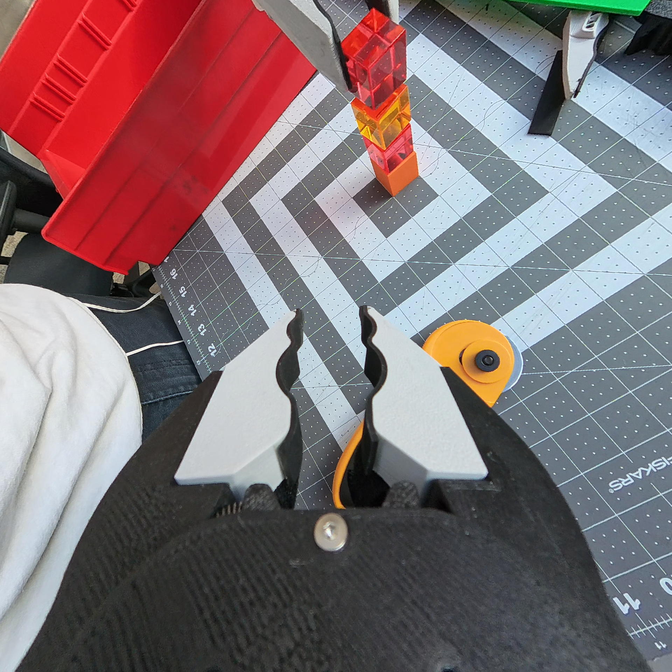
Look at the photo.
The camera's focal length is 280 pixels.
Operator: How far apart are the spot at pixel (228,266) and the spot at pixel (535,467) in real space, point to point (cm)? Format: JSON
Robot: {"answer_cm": 28.4}
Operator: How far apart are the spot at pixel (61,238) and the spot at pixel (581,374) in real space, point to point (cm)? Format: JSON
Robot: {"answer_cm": 39.3}
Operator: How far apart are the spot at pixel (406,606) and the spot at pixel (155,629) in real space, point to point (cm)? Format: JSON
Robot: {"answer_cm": 3.6}
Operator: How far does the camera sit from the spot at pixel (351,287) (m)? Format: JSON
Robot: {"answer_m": 0.236}
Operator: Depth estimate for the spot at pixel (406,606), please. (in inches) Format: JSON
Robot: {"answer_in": 1.6}
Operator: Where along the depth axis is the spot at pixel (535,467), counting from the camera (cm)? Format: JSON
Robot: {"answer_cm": 6.5}
